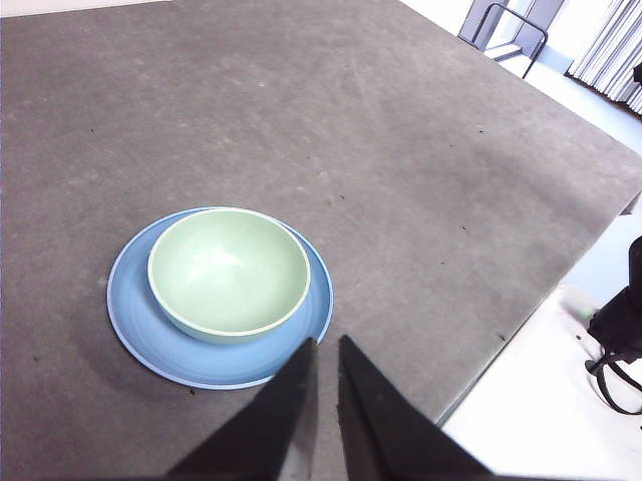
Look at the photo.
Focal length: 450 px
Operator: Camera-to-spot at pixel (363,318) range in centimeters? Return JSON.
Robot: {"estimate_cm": 46.3}
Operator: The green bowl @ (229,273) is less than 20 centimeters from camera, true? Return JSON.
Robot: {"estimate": false}
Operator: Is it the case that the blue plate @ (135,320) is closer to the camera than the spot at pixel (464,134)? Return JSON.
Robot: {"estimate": true}
